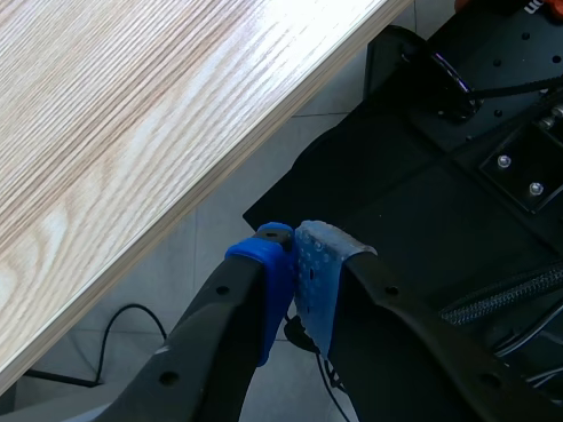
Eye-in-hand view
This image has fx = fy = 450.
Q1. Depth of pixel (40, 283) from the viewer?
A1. 7.0 inches

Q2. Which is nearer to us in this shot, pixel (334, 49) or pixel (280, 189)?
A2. pixel (334, 49)

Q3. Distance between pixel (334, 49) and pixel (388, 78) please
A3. 9.5 inches

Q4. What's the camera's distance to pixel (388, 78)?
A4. 15.4 inches

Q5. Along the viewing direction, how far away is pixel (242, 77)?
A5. 6.8 inches

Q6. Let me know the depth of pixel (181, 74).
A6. 7.0 inches

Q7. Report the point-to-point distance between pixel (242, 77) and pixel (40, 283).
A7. 4.6 inches

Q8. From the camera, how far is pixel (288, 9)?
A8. 6.8 inches

